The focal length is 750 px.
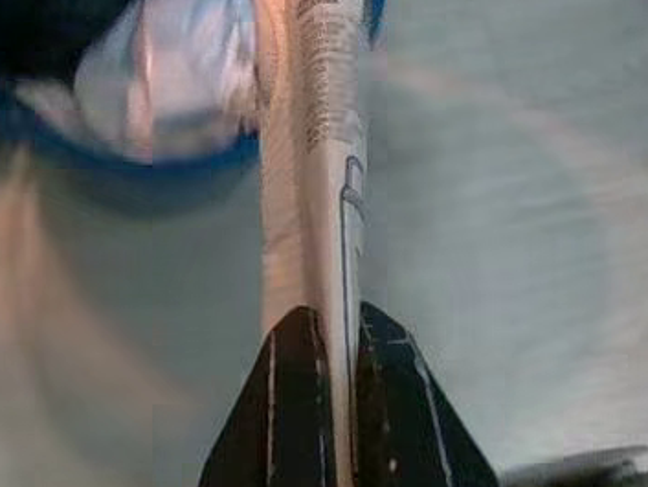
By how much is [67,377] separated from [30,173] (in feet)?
0.614

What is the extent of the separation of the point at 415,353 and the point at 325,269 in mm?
18

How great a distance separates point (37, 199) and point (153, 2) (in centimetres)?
23.3

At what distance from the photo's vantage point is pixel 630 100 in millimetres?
863

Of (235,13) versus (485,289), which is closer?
(235,13)

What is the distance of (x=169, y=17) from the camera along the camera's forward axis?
53.4cm

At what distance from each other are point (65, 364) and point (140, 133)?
247 mm

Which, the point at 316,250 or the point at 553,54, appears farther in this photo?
the point at 553,54

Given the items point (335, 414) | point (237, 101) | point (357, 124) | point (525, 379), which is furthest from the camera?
point (525, 379)

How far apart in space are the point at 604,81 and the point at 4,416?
2.345 ft

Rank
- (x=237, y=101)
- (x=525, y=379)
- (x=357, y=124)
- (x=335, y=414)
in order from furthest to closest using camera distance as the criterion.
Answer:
(x=525, y=379) > (x=237, y=101) > (x=357, y=124) > (x=335, y=414)

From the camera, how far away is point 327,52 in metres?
0.126

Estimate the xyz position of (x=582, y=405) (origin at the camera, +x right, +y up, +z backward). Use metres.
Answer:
(0.256, -0.160, -0.772)

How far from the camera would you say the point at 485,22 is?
82.4 centimetres

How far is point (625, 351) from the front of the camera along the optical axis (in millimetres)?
801

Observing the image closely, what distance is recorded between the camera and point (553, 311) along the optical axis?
0.785 meters

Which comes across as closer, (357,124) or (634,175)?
(357,124)

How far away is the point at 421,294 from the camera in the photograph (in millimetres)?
749

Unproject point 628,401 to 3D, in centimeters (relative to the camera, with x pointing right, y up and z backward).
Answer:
(30.7, -15.9, -78.9)

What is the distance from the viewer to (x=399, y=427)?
0.257ft

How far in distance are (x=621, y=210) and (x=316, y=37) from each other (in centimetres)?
77.8

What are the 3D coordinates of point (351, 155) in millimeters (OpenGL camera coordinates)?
(4, 14, -116)

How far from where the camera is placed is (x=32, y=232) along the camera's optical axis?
26.02 inches
